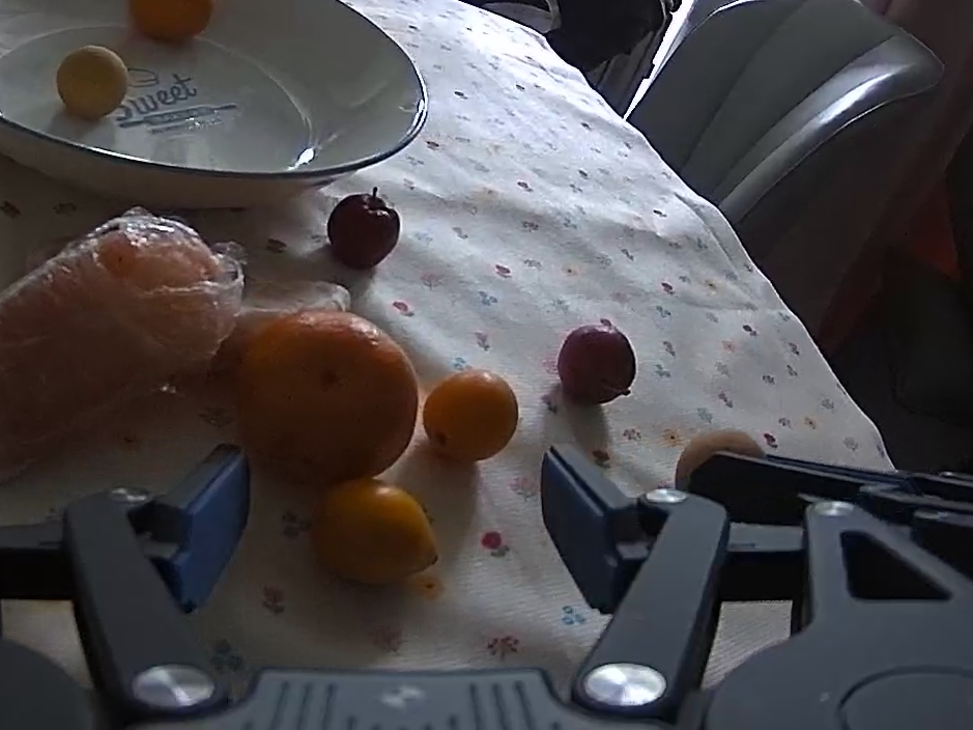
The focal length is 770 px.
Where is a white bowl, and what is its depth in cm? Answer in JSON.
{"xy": [347, 166], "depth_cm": 22.9}
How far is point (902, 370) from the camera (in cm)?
109.1
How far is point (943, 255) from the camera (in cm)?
119.2
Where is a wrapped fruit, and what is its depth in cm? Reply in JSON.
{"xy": [78, 347], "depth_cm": 15.1}
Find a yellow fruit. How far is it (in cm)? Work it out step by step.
Location: (373, 529)
Opposite edges: (314, 548), (429, 520)
Size in the image = √((429 − 314)² + (548 − 520)²) = 118 px
Physical size ≈ 2.6 cm
Depth = focal length × physical size / size in the image = 770 × 2.6 / 118 = 17.0 cm
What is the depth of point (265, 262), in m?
0.24
